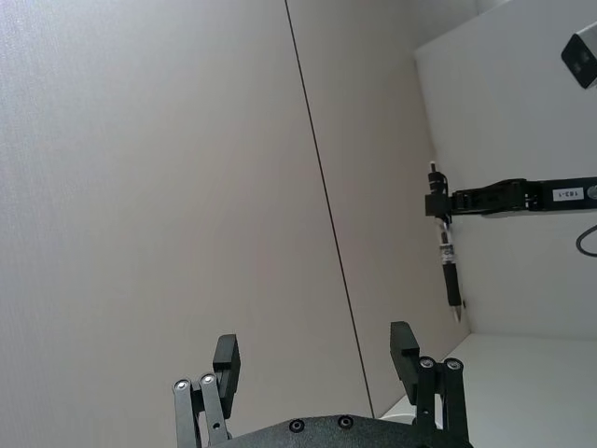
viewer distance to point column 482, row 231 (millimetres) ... 804
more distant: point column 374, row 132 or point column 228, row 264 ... point column 374, row 132
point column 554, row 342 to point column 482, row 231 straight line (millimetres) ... 266
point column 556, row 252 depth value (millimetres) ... 713
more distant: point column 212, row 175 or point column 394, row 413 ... point column 394, row 413
